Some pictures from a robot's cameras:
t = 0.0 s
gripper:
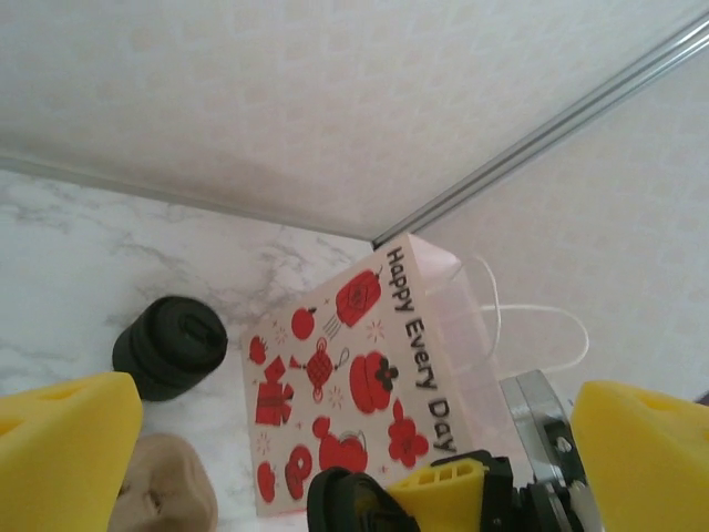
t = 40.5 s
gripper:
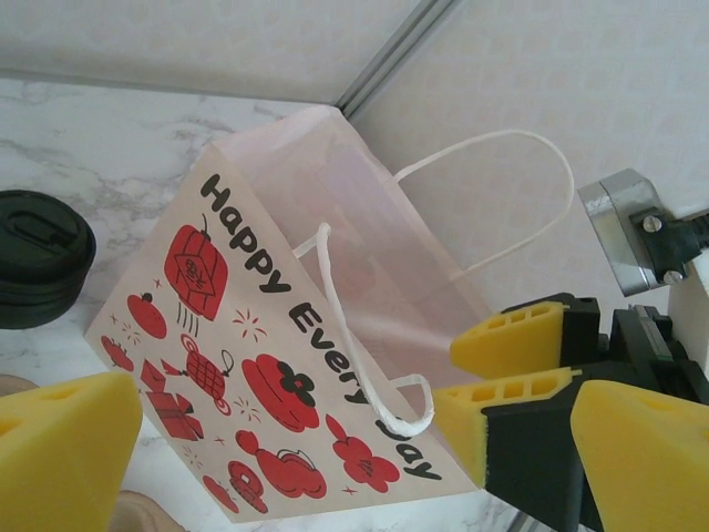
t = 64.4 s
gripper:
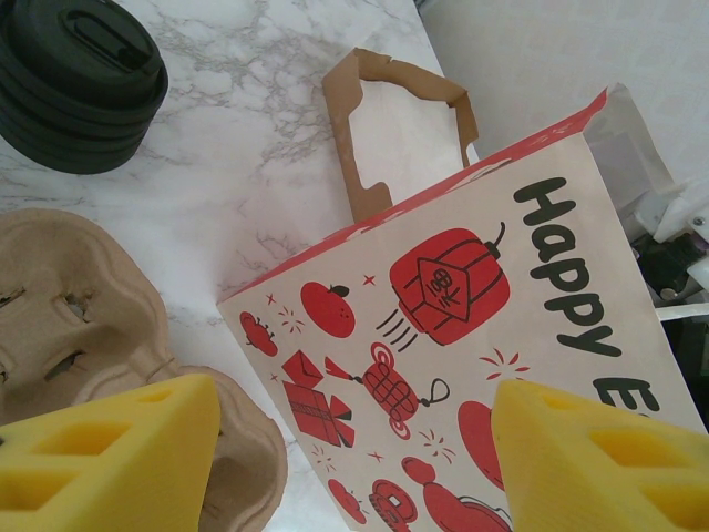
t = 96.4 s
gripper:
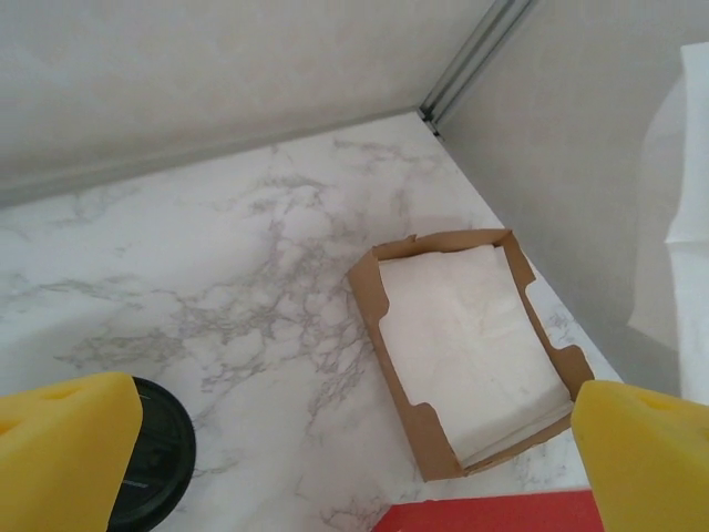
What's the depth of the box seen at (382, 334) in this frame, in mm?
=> It's 403 mm away.
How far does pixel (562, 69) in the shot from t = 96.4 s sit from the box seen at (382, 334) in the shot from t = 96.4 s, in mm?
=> Best guess: 412 mm.
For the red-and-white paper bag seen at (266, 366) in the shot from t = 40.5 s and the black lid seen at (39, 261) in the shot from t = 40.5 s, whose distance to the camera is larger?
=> It's the black lid.
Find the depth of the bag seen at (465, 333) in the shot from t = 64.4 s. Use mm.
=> It's about 191 mm away.
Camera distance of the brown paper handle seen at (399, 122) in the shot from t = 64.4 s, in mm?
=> The depth is 499 mm.
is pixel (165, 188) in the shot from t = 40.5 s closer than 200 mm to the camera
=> no
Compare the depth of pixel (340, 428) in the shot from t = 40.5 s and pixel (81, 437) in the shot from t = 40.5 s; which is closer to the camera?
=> pixel (81, 437) in the shot from t = 40.5 s
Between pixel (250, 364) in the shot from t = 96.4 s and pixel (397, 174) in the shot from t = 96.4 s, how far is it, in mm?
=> 307 mm
